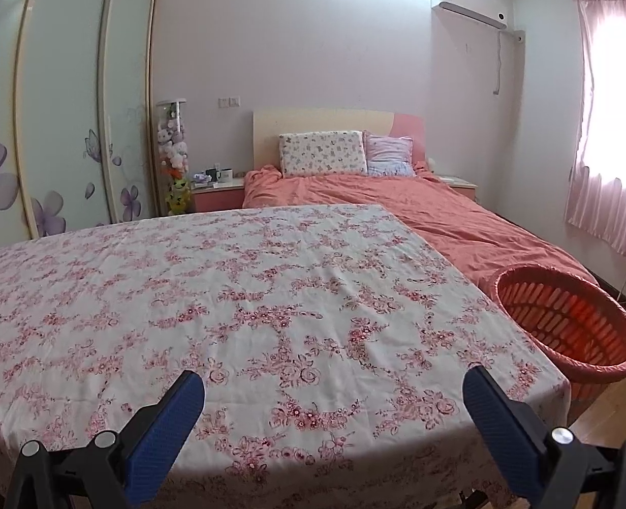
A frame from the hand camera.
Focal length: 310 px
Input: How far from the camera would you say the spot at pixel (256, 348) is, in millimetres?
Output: 278
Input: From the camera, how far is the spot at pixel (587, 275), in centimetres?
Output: 98.0
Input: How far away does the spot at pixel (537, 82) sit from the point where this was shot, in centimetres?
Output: 220.5
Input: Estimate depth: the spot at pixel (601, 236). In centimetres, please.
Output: 173.7
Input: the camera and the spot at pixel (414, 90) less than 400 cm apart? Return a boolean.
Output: true
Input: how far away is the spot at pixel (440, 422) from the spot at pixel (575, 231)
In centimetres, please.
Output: 291.6
